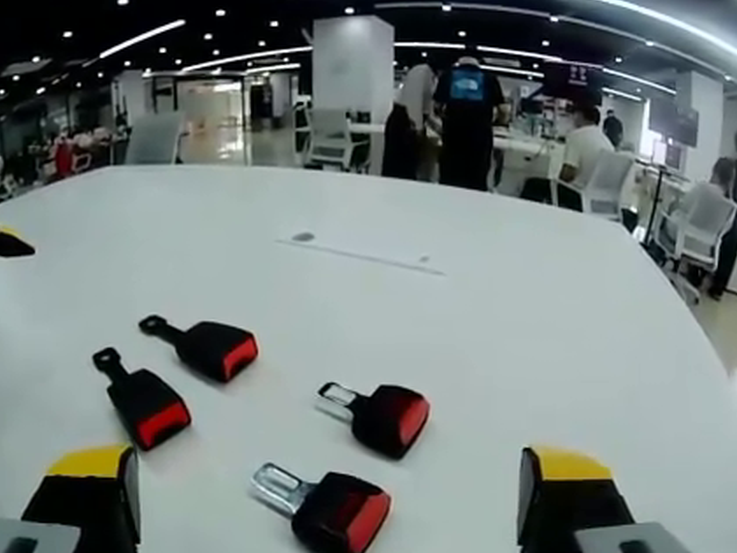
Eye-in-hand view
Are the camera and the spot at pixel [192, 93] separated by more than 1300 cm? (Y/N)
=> N
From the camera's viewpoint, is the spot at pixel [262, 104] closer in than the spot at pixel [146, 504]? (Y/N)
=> N
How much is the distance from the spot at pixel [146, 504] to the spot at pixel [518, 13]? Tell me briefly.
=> Approximately 656.4 cm.
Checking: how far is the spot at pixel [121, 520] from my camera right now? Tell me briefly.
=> I'd say 8.1 cm.
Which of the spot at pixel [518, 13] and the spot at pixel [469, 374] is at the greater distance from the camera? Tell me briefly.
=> Probably the spot at pixel [518, 13].
